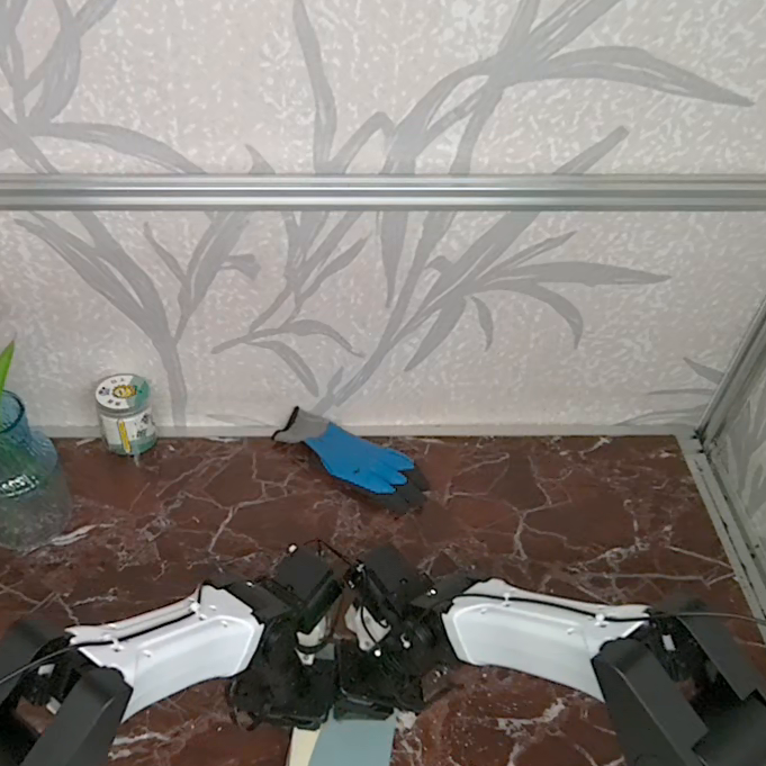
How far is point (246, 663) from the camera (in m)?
0.68
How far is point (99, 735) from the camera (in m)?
0.49
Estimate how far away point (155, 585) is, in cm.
106.9
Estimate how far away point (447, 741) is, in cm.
92.9
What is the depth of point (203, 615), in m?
0.64
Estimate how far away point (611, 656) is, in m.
0.54
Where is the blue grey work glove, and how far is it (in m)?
(347, 456), 1.176 m
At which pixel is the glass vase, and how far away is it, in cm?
(11, 476), 101.8 cm
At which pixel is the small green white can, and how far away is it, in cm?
(127, 421), 115.8 cm
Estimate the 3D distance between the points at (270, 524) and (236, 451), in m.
0.15
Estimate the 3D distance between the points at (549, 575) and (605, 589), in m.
0.07
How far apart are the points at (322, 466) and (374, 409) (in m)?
0.14
